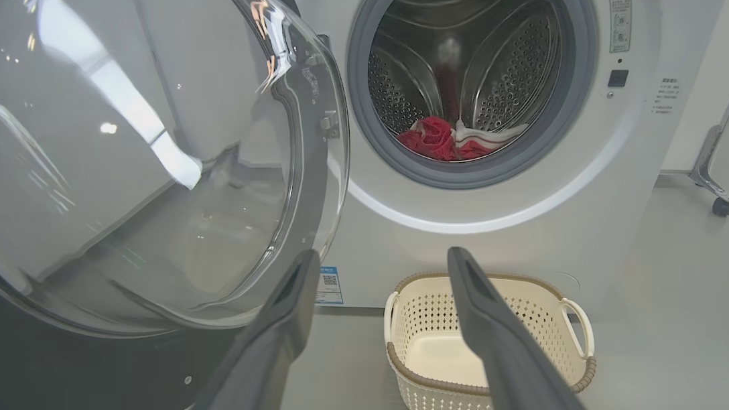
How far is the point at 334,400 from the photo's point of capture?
0.478 meters

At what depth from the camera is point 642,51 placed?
1.185ft

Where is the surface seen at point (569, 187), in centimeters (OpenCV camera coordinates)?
(29.5, -2.6, 45.7)

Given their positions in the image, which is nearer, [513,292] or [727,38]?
[513,292]

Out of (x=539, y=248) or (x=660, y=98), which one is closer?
(x=660, y=98)

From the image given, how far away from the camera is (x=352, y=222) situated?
539 mm

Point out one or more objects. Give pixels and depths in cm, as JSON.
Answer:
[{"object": "clothes", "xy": [445, 143], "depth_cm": 53.2}]

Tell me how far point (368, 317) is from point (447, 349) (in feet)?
0.497

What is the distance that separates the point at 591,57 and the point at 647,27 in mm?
61

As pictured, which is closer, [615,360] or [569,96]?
[569,96]

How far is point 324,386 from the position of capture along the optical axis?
0.494 meters

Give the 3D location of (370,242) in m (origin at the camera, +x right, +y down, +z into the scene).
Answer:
(0.012, 0.064, 0.556)

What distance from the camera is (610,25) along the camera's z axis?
0.360m

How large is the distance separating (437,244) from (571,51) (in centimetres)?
32.2

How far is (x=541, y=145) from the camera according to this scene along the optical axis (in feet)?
1.437

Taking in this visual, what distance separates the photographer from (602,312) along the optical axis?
2.210 ft

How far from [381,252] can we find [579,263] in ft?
1.094

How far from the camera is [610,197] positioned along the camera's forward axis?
0.449 m
